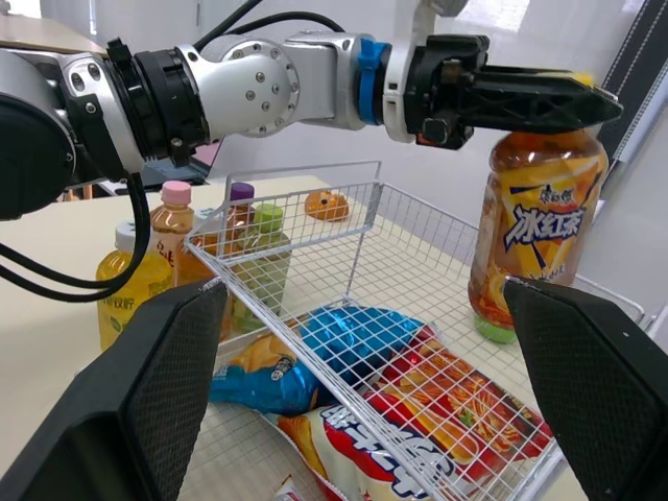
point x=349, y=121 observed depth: 26 centimeters
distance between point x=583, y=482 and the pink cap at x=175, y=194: 40 centimeters
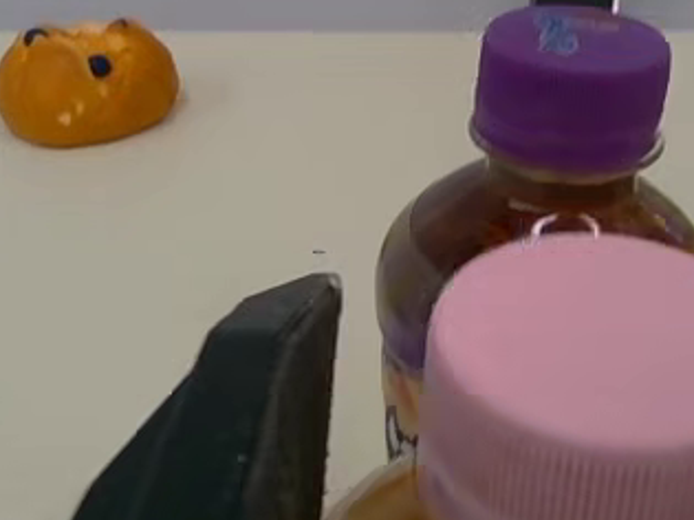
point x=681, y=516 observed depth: 6 centimeters
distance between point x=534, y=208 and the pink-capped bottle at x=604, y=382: 7 centimeters
